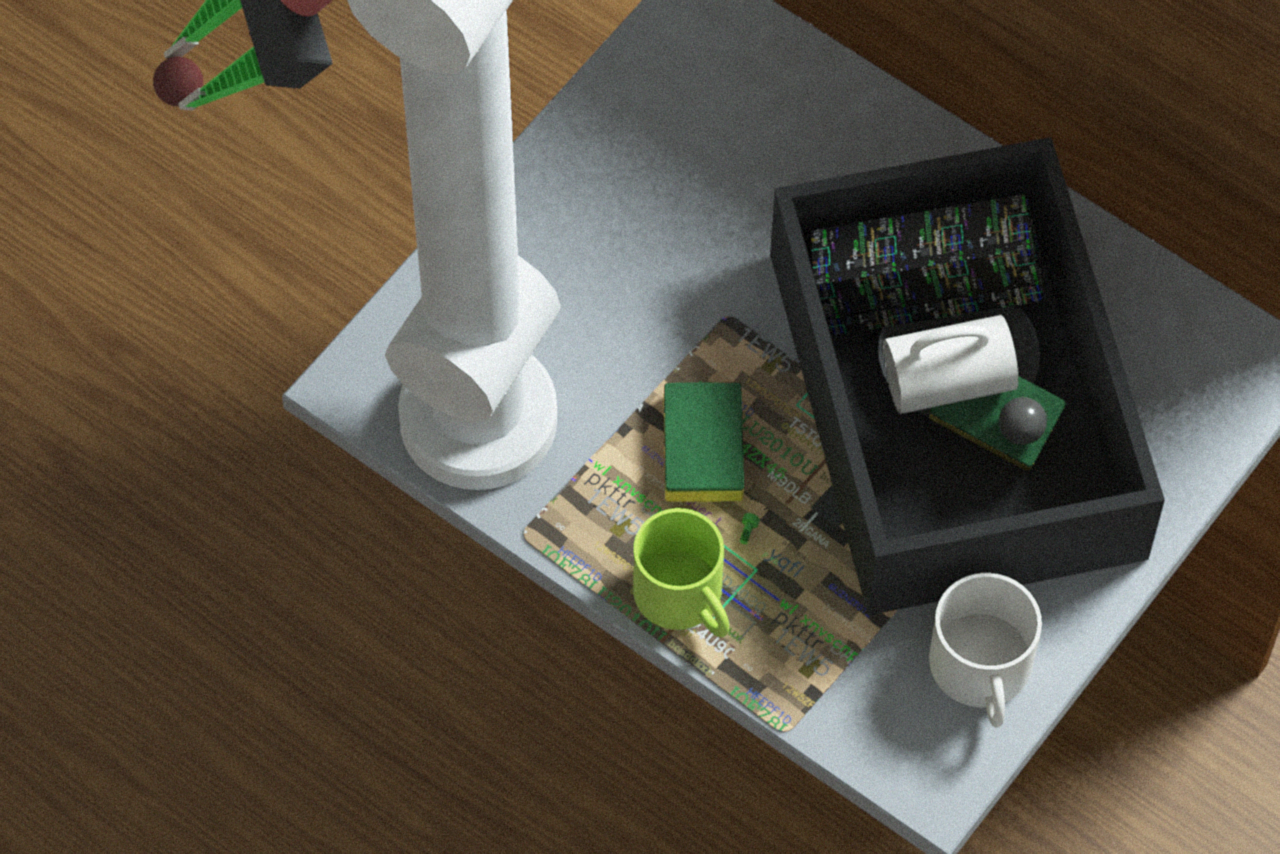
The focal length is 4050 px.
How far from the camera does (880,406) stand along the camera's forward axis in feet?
12.152

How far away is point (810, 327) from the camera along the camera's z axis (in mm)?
3621

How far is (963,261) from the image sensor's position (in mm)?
3636

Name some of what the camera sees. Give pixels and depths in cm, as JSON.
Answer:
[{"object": "sponge", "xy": [703, 442], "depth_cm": 365.8}, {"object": "box", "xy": [927, 265], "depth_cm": 364.0}]

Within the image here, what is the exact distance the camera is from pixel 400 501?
15.080 ft

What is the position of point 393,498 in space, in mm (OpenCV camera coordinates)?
(-280, 81, 4598)

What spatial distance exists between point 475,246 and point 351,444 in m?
0.408

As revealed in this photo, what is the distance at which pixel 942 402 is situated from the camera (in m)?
3.586

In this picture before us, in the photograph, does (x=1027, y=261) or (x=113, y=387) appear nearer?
(x=1027, y=261)

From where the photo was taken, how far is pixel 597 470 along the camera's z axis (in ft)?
12.056

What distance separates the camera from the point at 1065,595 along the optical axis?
11.885 ft

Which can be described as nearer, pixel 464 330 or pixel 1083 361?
pixel 464 330

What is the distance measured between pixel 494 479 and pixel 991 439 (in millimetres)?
448

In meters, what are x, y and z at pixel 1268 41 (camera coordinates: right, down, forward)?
(0.552, -0.339, 3.558)

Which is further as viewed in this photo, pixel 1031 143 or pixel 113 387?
pixel 113 387

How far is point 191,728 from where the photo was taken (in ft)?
14.647

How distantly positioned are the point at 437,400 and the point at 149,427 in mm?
1148

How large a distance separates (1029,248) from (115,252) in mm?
1479
